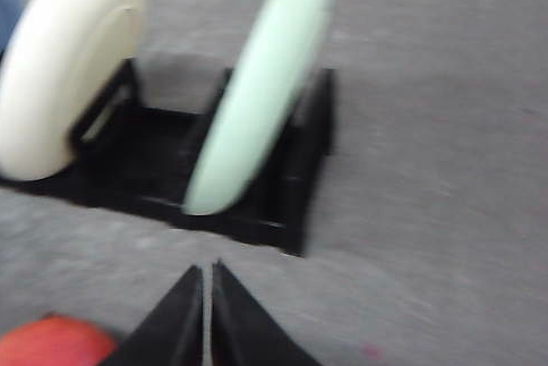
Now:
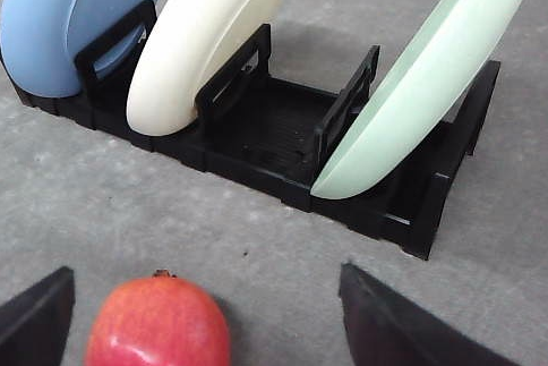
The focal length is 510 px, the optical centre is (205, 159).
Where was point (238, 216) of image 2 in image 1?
[128, 246]
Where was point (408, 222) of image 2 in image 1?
[279, 225]
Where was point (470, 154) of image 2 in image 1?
[327, 154]
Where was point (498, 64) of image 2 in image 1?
[334, 72]
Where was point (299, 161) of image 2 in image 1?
[180, 183]
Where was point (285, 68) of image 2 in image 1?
[161, 97]
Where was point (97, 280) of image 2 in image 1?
out of view
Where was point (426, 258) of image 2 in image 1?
[302, 256]
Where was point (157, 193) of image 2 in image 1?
[46, 236]
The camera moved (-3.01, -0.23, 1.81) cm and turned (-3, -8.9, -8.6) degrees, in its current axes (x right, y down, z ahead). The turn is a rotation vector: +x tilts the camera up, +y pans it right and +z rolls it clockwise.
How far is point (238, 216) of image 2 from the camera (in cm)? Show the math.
Match in image 1: (128, 246)
Lens distortion: small
Corrected for the turn = (128, 246) rotated by (3, 8.9, 8.6) degrees = (198, 212)
Parallax in x = 198 - 238 = -40 px
Pixels from centre = 198 - 205 = -7 px
Depth = (focal length * move right - pixels from centre * move ahead) / parallax = (510 * (-3.01) - (-7) * 1.81) / (-40) = (-1535.1 - (-12.67)) / (-40) = -1522.43 / (-40) = 38.1 cm
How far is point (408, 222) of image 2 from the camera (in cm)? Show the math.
Match in image 1: (279, 225)
Lens distortion: small
Corrected for the turn = (279, 225) rotated by (3, 8.9, 8.6) degrees = (352, 216)
Parallax in x = 352 - 408 = -56 px
Pixels from centre = 352 - 205 = 147 px
Depth = (focal length * move right - pixels from centre * move ahead) / parallax = (510 * (-3.01) - 147 * 1.81) / (-56) = (-1535.1 - 266.07) / (-56) = -1801.17 / (-56) = 32.2 cm
